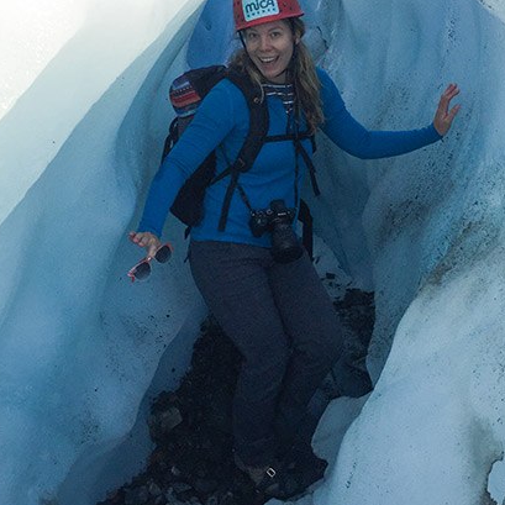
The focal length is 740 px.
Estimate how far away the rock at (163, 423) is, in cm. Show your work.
Endpoints: (150, 433), (181, 415)
True size ≈ 16.4 cm
Size in pixels = √((181 - 150)² + (433 - 415)²) = 36 px
Distance from the camera = focal length · true size / size in pixels = 740 · 16.4 / 36 = 337.1 cm
